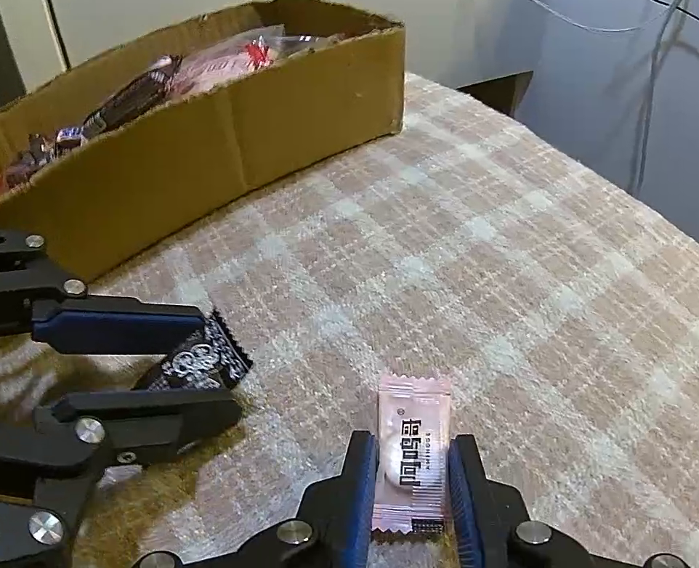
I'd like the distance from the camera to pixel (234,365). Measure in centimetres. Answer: 13.4
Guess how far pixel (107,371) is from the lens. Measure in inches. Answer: 6.0
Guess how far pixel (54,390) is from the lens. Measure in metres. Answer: 0.148
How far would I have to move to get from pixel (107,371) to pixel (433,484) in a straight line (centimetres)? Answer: 12.6
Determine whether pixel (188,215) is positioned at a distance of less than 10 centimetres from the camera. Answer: No.
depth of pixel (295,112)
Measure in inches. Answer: 7.8
